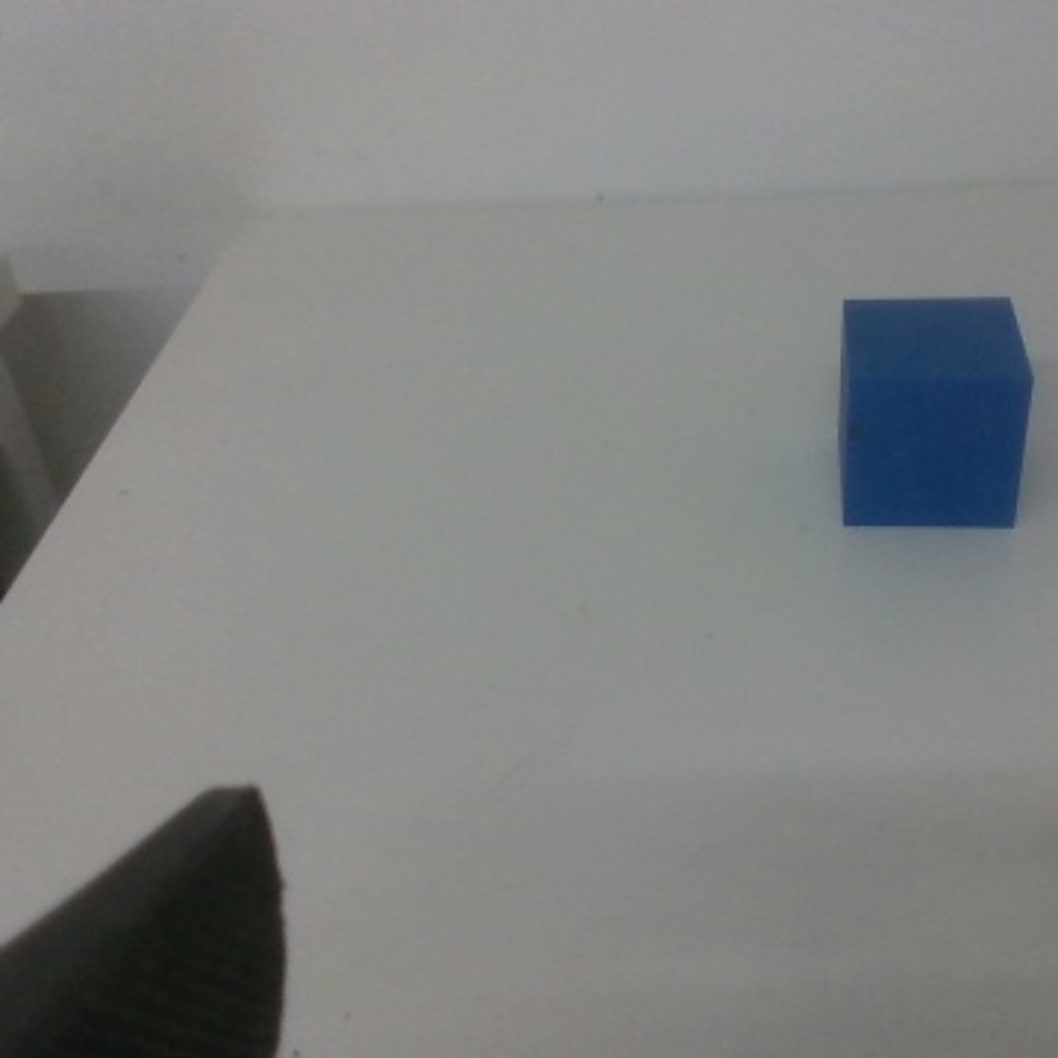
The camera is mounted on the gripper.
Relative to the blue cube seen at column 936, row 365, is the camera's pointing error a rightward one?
no
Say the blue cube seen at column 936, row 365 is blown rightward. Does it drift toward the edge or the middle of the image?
the edge
